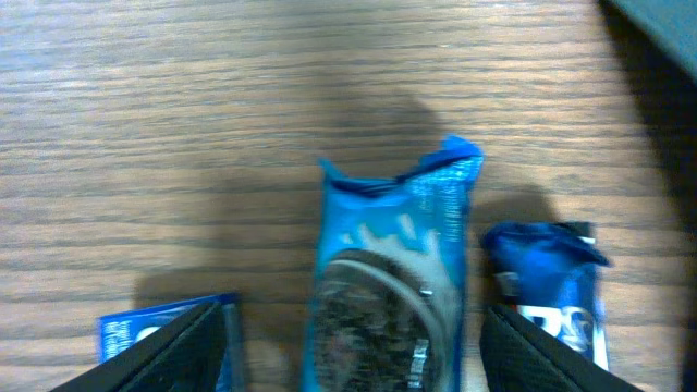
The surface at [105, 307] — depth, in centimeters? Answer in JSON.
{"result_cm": 12.8}
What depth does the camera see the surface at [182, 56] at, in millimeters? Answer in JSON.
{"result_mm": 147}
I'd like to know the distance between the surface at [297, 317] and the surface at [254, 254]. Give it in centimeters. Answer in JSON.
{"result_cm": 2.8}
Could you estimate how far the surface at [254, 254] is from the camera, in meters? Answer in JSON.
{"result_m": 0.131}
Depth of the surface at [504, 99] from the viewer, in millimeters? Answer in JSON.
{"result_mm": 142}
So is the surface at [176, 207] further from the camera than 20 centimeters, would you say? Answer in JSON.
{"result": false}
